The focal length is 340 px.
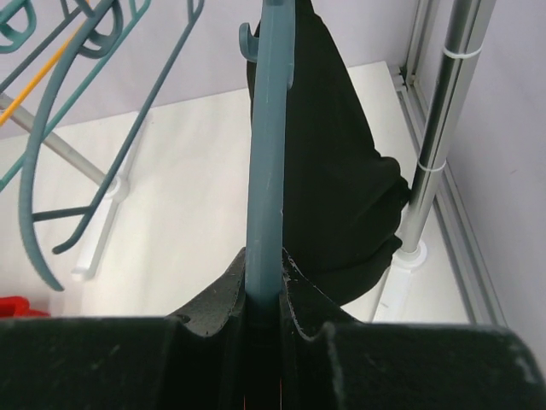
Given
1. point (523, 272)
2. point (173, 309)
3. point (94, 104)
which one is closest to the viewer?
point (523, 272)

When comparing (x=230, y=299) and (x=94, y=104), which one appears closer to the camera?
(x=230, y=299)

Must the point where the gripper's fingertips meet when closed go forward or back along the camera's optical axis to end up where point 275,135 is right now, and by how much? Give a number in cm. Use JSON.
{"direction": "back", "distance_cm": 5.1}

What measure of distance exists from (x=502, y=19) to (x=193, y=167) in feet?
1.73

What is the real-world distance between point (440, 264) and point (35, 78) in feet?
2.00

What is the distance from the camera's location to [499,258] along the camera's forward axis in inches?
18.65

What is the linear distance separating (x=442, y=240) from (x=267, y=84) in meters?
0.50

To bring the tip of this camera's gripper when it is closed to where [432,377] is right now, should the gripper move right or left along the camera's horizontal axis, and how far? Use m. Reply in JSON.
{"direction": "right", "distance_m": 0.019}

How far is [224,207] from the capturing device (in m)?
0.61

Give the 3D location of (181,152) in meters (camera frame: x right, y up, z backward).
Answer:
(-0.188, 0.113, -0.687)

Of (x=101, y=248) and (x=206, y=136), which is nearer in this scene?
(x=101, y=248)

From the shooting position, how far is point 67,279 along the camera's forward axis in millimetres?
608

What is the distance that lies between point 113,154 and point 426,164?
2.128 feet

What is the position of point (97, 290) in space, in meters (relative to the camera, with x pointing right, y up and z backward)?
(-0.310, -0.147, -0.587)

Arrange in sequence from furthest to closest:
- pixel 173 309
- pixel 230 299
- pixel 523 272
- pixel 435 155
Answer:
pixel 173 309 > pixel 523 272 > pixel 435 155 > pixel 230 299

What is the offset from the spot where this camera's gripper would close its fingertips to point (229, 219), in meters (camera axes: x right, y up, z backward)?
(-0.073, -0.002, -0.449)

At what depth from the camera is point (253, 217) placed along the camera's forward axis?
9.5cm

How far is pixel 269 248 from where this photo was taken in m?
0.09

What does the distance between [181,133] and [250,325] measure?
673 mm

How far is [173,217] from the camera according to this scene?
24.53 inches

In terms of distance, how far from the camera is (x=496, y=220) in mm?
471

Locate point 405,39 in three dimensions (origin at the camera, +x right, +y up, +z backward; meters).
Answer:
(0.260, 0.329, -0.649)

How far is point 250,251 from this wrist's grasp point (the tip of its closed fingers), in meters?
0.05

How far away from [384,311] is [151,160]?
527 mm

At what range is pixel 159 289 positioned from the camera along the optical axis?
566 millimetres

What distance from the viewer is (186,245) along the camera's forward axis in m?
0.59

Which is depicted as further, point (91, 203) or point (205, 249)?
point (91, 203)
